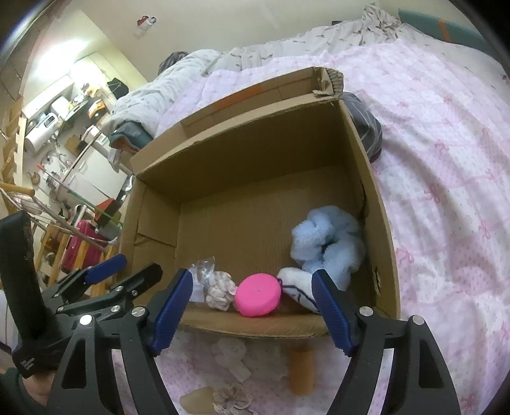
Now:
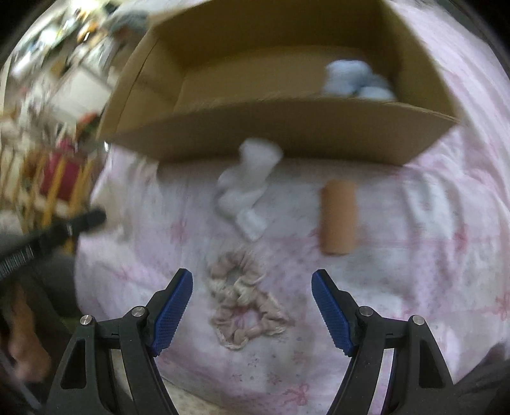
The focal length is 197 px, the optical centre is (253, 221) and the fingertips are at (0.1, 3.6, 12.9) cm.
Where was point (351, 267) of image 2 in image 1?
[313, 400]
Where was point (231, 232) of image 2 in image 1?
[227, 375]
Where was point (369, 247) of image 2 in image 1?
[325, 390]
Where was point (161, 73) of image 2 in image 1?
[156, 225]
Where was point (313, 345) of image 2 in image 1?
out of view
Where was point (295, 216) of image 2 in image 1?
[271, 367]
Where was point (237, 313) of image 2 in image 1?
out of view
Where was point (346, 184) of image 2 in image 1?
[307, 348]
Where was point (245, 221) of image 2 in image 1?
[235, 370]
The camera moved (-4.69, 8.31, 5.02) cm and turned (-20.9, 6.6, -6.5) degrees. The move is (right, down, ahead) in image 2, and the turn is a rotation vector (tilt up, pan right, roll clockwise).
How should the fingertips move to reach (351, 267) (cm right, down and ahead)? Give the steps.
Match in image 1: (313, 400)
Lens distortion: significant, but it mostly cancels in the depth
With the camera's turn undone = (313, 400) rotated by (20.9, -6.6, 6.5) degrees = (267, 299)
Disparity in x = 267 - 351 = -84 px
Pixels from centre = 267 - 253 = 14 px
Depth = (focal length * move right - pixels from centre * move ahead) / disparity = (197 * (-4.69) - 14 * 5.02) / (-84) = (-923.93 - 70.28) / (-84) = -994.21 / (-84) = 11.8 cm
Right of the camera ~ 6.6 cm
Down from the camera ~ 3.1 cm
From the fingertips = (right, down, depth) - fingertips = (6.6, 3.1, 11.8) - (0.1, 3.6, 12.9) = (6.5, -0.5, -1.1) cm
If I closed now, would that point be between the fingertips? no
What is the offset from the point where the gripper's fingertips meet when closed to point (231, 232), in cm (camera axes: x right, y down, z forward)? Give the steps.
Match in image 1: (227, 375)
Lens distortion: too large to triangulate
Estimated depth ~ 15.9 cm
Right of the camera = (x - centre x) * depth / focal length = (231 - 253) * 15.9 / 197 = -1.8 cm
Down from the camera = (y - centre y) * depth / focal length = (232 - 221) * 15.9 / 197 = 0.9 cm
From the fingertips = (right, down, depth) - fingertips = (-1.8, 0.9, 15.9) - (0.1, 3.6, 12.9) = (-1.9, -2.7, 3.0) cm
If I closed now, would that point be between the fingertips? no
